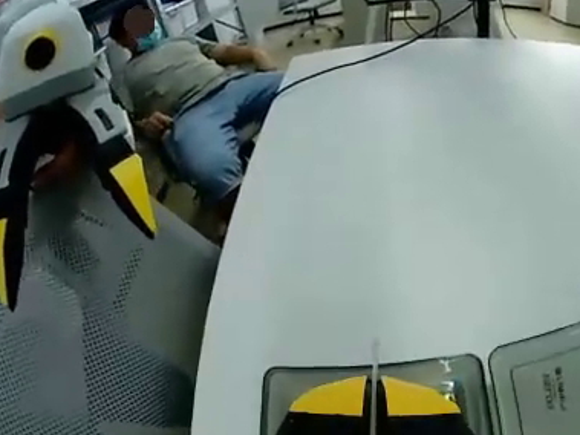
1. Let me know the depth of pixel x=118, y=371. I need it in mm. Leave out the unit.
211
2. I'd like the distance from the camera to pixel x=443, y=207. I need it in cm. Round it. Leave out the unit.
26
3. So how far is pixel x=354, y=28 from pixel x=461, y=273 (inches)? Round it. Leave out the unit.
97
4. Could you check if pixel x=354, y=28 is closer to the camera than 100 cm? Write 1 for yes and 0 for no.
0
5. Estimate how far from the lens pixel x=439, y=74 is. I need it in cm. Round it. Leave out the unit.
43
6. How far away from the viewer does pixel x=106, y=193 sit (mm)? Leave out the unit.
249
